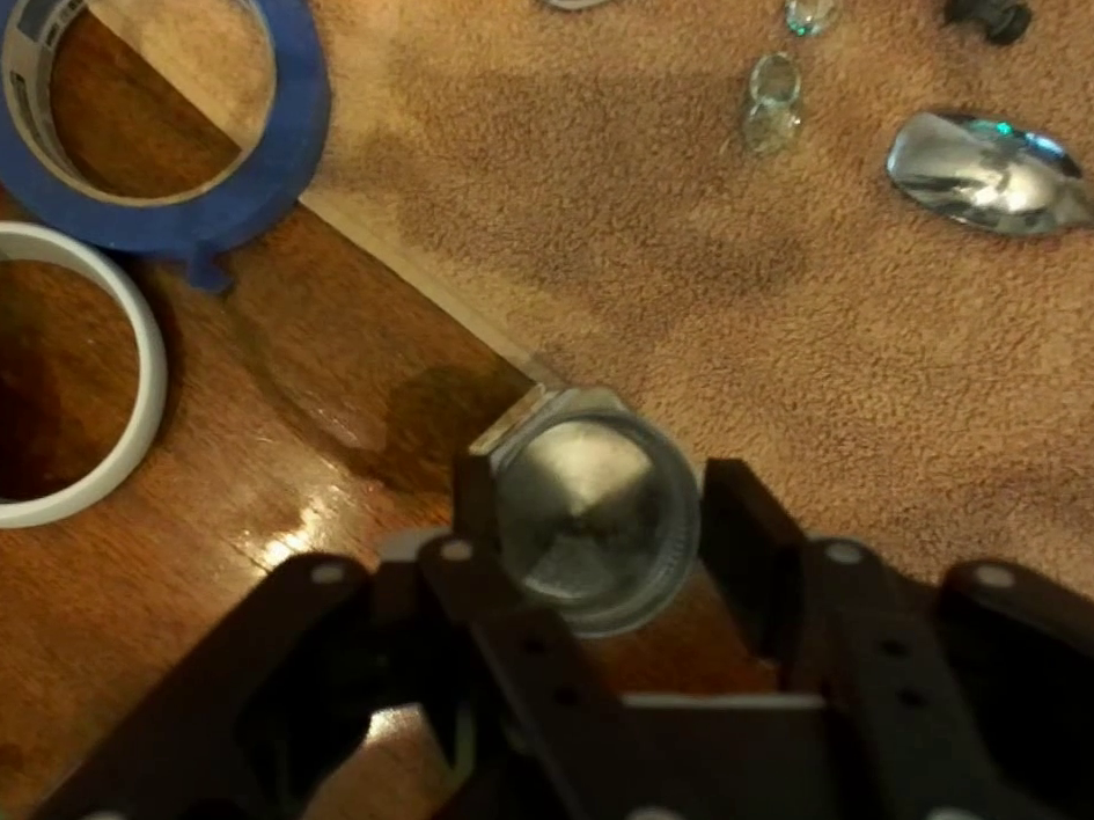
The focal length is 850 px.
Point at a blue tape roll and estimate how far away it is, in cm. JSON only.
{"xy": [148, 117], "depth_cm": 28.1}
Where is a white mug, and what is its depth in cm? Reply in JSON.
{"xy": [28, 373], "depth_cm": 28.0}
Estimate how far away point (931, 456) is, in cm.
29.2
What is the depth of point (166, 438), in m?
0.282
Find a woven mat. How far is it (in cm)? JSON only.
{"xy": [758, 279], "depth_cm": 28.8}
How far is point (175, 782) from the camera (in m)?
0.082
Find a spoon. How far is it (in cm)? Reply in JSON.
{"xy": [982, 173], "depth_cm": 28.8}
